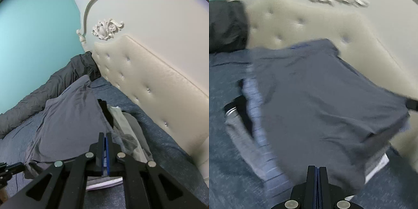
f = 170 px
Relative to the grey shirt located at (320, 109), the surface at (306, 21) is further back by 351 millimeters.
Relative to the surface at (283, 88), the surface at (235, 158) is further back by 153 millimeters.
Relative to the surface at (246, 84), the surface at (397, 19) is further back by 148 millimeters.
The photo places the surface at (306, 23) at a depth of 540 millimeters.
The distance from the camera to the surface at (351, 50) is 478 millimeters.
